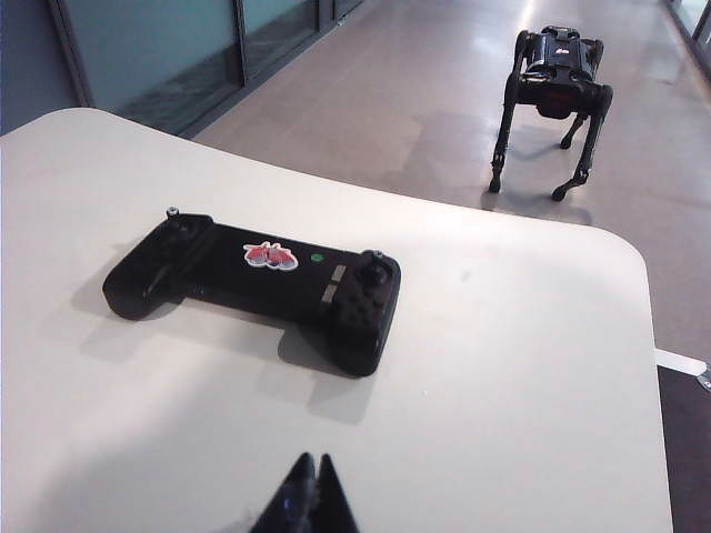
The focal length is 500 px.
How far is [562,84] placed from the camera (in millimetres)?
1516

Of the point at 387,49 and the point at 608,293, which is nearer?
the point at 608,293

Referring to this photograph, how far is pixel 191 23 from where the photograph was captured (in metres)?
1.882

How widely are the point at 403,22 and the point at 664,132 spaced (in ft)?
5.912

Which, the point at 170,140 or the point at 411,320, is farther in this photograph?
the point at 170,140

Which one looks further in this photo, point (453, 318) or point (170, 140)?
point (170, 140)

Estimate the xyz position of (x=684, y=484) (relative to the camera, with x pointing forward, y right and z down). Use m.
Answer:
(0.519, 0.332, 0.226)

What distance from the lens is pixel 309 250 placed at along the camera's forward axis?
1.420 feet

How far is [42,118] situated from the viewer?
0.634 metres

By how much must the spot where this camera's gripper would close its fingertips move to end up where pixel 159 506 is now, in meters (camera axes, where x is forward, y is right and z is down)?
(0.197, -0.108, 0.103)

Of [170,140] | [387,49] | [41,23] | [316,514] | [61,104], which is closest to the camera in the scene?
[316,514]

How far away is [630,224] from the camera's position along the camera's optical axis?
173.9cm

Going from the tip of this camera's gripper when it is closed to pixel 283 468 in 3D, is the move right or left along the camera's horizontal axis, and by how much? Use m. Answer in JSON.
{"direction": "left", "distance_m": 0.040}

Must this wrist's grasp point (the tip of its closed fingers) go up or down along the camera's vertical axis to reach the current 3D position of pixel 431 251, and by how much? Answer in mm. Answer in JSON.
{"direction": "up", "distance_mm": 50}

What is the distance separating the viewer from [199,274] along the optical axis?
401mm

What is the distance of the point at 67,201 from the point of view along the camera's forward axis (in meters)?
0.509

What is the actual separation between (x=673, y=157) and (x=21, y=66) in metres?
2.335

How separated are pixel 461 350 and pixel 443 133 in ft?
6.306

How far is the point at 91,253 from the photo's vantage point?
1.490 feet

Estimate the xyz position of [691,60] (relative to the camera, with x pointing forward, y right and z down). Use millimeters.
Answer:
(3072, 2004, -1244)

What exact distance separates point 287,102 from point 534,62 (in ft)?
3.705

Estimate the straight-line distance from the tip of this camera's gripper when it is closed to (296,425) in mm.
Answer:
254

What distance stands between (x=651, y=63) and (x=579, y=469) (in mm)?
3358

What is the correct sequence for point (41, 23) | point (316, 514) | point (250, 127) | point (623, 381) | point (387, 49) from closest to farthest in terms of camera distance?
1. point (316, 514)
2. point (623, 381)
3. point (41, 23)
4. point (250, 127)
5. point (387, 49)

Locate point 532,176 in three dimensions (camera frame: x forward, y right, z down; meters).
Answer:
(1.955, 0.658, -0.343)

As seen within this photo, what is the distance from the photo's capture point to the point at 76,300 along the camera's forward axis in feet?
1.349

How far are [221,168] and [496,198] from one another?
4.626 feet
